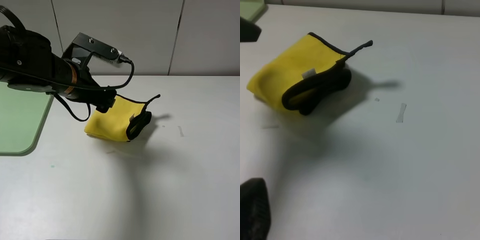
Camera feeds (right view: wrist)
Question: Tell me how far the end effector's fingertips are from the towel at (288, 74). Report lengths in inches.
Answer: 14.6 inches

